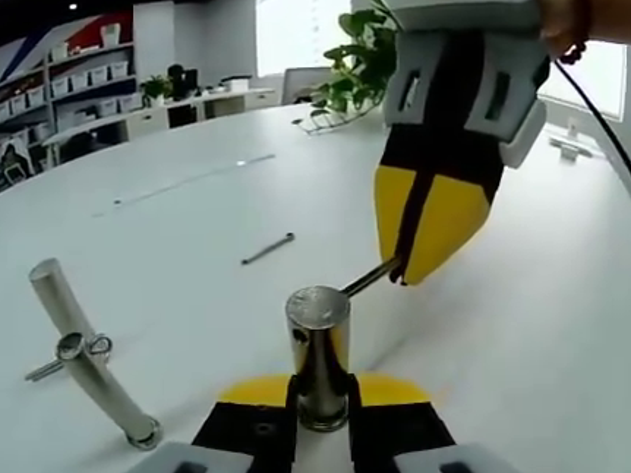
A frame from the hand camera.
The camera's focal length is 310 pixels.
distance from camera to the spot at [366, 81] in inches?
about 25.6 inches

Kindly provide the distance between the spot at [366, 81] and the spot at [366, 59]. Answer in inches.
about 2.2 inches

Find the distance between the spot at [179, 191] and the camera. Answer in inches.
about 14.6 inches

What is the depth value of the spot at [366, 59] in inches?
about 24.8 inches

